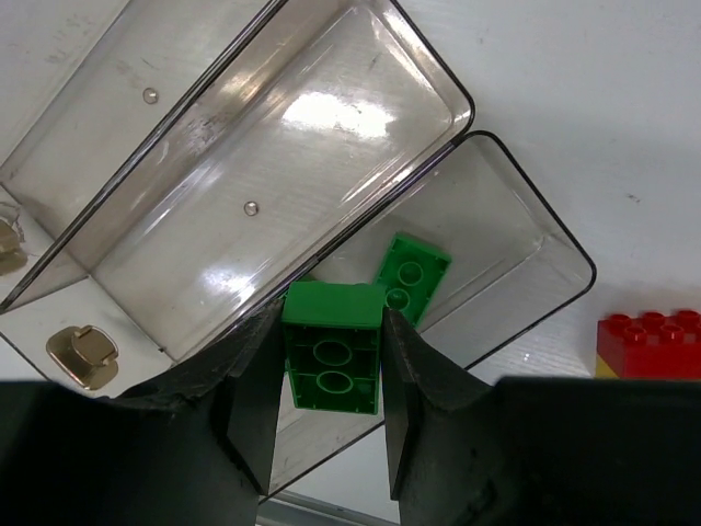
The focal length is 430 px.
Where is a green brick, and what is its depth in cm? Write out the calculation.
Pixel: (412, 271)
Edges: (381, 265), (434, 291)
Size in the image = sqrt((434 - 381)**2 + (291 - 265)**2) = 59 px
Actual size ~ 3.1 cm
Distance = focal length * actual size / size in the image = 430 * 3.1 / 59 = 22.6 cm
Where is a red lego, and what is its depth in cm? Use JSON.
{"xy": [655, 345], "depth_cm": 19.8}
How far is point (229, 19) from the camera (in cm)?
20.9
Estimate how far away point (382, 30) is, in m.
0.201
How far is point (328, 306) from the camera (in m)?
0.136
